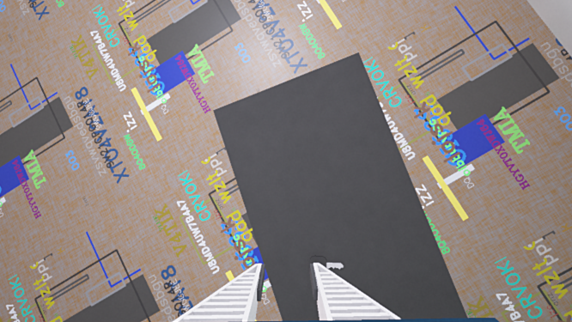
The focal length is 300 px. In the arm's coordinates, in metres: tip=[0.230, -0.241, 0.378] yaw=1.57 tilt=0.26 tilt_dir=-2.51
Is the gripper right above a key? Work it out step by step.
Key: pixel (324, 262)
Going straight down, the gripper lands at: (318, 213)
Error right in the image ≈ 0.007 m
Error up in the image ≈ -0.068 m
Image right, in the arm's axes = (cos(yaw), sin(yaw)) = (cos(1.57), sin(1.57)) = (0.001, 1.000)
Image up, in the arm's axes = (-sin(yaw), cos(yaw)) = (-1.000, 0.001)
Move = error right * image right + error up * image up = 0.007 * (0.001, 1.000) + (-0.068) * (-1.000, 0.001) = (0.068, 0.007) m
Target = tip + move = (0.230, -0.241) + (0.068, 0.007) = (0.298, -0.234) m
Distance to move = sqrt(0.068^2 + 0.007^2) = 0.068 m
Lined up (within 0.02 m)? 0.068 >= 0.02, so no
